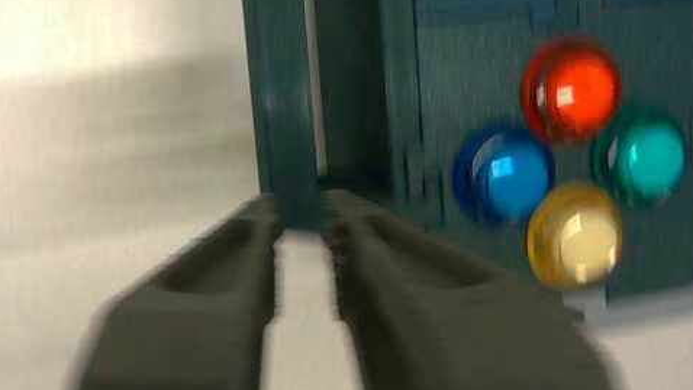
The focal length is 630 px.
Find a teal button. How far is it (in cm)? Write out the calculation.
Pixel: (648, 167)
Opposite edges: (649, 121), (649, 199)
Apparent size = 199 − 121 = 78 px
True size ≈ 2.5 cm
Distance from the camera = focal length × true size ÷ apparent size = 630 × 2.5 ÷ 78 = 20.2 cm
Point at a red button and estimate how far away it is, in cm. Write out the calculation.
Pixel: (571, 77)
Opposite edges: (571, 38), (571, 141)
Apparent size = 141 − 38 = 103 px
True size ≈ 3.2 cm
Distance from the camera = focal length × true size ÷ apparent size = 630 × 3.2 ÷ 103 = 19.6 cm
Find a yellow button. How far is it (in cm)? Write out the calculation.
Pixel: (576, 221)
Opposite edges: (574, 183), (574, 287)
Apparent size = 287 − 183 = 104 px
True size ≈ 3.3 cm
Distance from the camera = focal length × true size ÷ apparent size = 630 × 3.3 ÷ 104 = 20.0 cm
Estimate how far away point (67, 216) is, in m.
0.26
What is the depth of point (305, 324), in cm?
28.3
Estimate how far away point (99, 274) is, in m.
0.26
